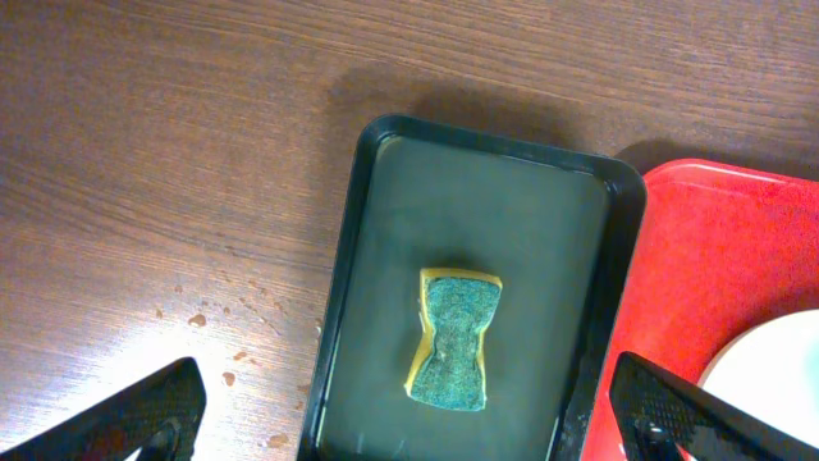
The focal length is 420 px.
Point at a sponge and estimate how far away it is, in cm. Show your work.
Location: (444, 384)
Edges: (443, 407), (462, 270)
Apparent span = sqrt((462 - 443)^2 + (407 - 270)^2) = 138 px
Physical span: about 9.6 cm
Distance from the camera = focal length * physical span / apparent span = 420 * 9.6 / 138 = 29.2 cm
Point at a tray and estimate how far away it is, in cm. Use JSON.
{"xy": [474, 200], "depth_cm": 30.5}
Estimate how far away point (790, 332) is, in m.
0.298
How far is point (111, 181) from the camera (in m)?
0.320
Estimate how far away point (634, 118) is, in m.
0.302
